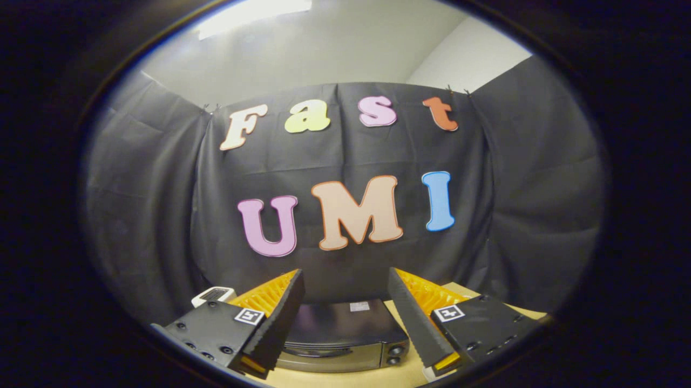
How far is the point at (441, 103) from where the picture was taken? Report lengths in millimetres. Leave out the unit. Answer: 865
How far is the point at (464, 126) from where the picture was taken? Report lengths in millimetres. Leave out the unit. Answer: 844
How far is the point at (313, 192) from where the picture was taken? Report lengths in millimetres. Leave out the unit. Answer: 743
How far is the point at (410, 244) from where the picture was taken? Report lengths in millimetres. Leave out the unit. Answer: 736
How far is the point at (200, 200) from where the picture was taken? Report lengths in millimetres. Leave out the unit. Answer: 730
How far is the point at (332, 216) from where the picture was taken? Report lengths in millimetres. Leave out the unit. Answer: 730
